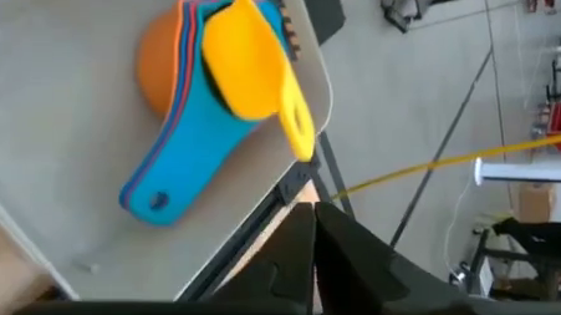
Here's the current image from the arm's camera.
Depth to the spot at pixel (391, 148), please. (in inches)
98.0 in
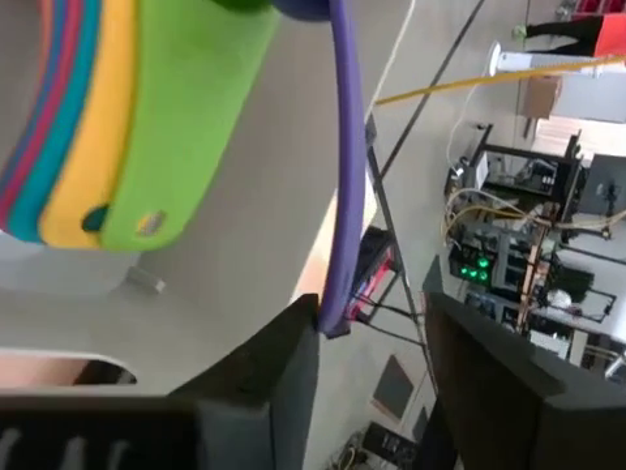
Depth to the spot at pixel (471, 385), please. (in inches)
3.0 in
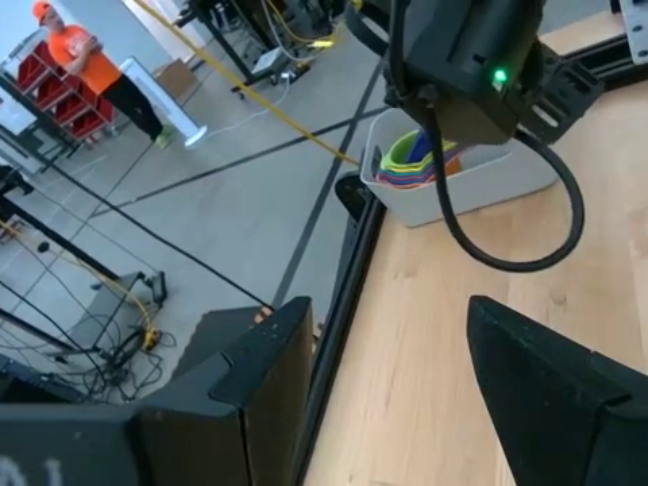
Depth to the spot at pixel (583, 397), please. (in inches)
2.3 in
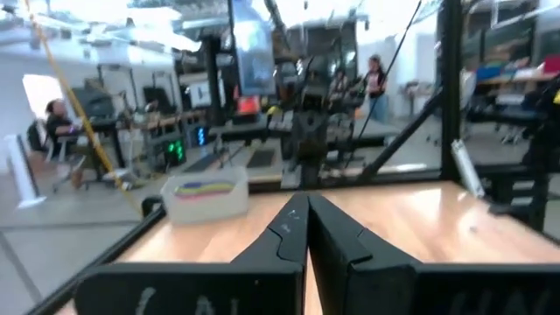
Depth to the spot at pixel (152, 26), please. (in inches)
187.8 in
